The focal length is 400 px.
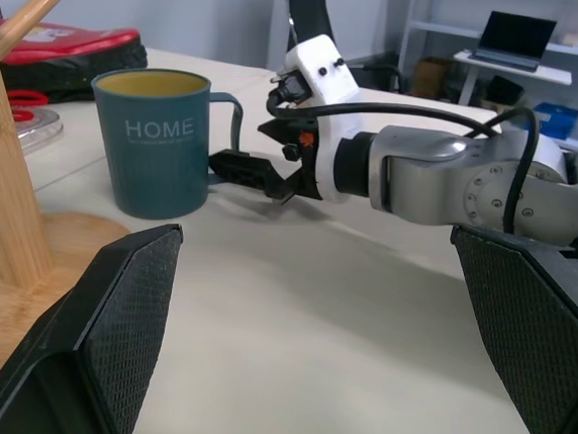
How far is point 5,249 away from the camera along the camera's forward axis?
0.670 feet

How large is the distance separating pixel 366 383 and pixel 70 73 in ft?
1.599

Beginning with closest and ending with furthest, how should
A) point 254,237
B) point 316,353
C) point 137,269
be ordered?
point 137,269 → point 316,353 → point 254,237

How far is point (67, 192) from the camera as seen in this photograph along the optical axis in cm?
32.1

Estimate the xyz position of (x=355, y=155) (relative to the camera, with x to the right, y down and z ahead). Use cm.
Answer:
(4.5, -4.3, 27.5)

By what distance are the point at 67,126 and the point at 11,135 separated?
285mm

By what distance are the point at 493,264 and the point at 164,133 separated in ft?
0.762

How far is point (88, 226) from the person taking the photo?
271 millimetres

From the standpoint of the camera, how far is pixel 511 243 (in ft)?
0.260

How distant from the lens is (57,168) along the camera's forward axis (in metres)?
0.355

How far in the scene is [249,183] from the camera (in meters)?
0.323

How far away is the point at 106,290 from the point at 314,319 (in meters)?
0.183

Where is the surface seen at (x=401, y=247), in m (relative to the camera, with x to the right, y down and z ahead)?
(0.086, 0.023, 0.305)

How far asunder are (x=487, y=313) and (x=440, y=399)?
0.136 meters

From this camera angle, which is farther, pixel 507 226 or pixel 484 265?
pixel 507 226

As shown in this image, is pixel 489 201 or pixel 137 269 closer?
pixel 137 269

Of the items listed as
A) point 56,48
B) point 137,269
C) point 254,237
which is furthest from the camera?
point 56,48

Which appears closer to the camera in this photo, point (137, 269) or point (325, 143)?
point (137, 269)

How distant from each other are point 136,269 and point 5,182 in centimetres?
16.2

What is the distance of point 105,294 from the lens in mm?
65

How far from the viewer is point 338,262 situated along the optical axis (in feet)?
0.927

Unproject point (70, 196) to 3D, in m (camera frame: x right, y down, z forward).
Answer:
(-0.176, -0.016, 0.316)

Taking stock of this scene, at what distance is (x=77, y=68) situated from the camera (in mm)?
480
